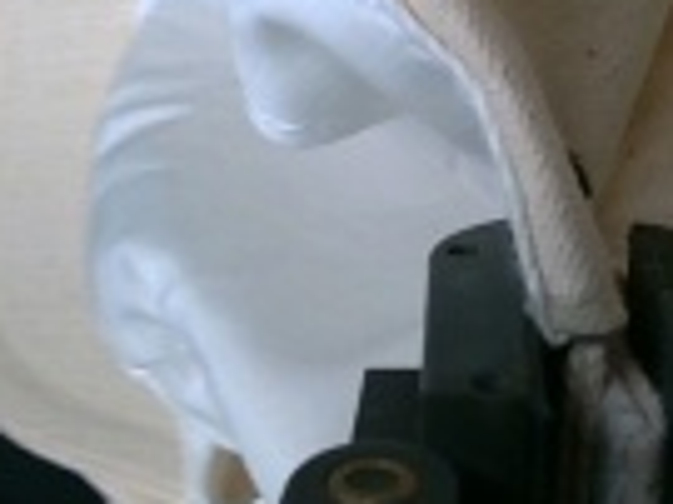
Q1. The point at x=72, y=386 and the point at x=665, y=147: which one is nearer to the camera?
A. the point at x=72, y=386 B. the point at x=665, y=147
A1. B

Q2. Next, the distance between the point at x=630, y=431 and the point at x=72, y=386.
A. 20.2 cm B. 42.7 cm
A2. A

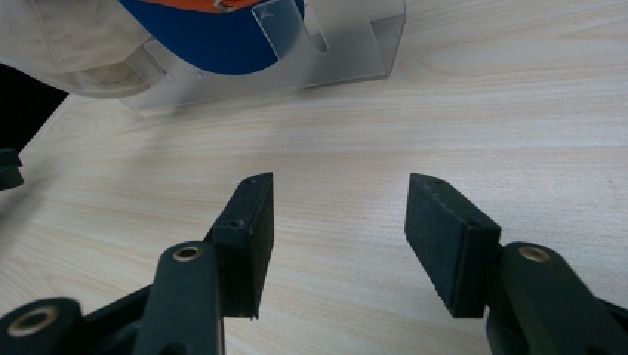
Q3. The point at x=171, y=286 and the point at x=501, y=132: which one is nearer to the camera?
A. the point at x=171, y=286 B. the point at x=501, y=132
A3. A

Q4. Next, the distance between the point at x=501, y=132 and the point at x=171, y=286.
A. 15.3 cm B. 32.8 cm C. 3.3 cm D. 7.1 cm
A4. A

